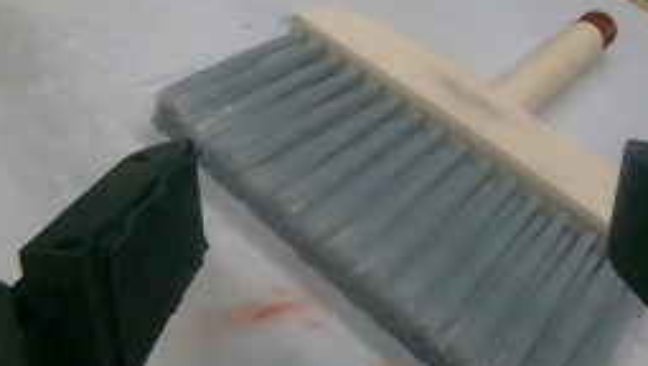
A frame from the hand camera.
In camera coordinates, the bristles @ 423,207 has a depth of 16 centimeters.
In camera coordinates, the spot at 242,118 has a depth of 17 centimeters.
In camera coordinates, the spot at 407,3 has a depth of 29 centimeters.
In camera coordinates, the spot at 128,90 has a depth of 19 centimeters.
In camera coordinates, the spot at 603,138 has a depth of 24 centimeters.
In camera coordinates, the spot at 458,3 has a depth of 31 centimeters.
